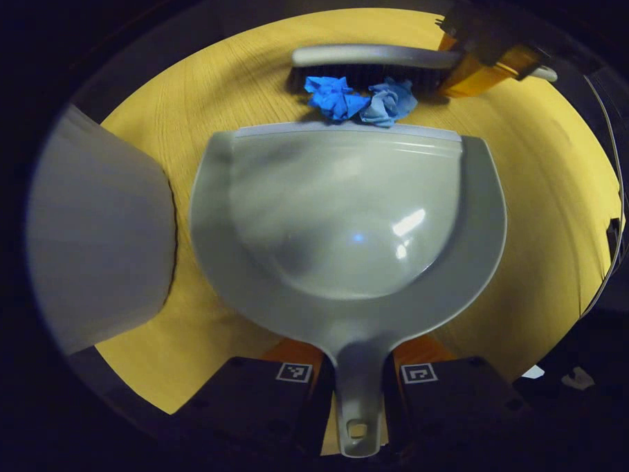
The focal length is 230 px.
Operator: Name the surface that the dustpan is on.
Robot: a light wooden tabletop
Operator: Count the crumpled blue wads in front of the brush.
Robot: two
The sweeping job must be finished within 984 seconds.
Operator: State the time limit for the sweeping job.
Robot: 984 seconds
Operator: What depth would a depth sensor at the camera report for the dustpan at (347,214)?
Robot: 137 millimeters
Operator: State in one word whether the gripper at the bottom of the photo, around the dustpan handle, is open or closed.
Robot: closed
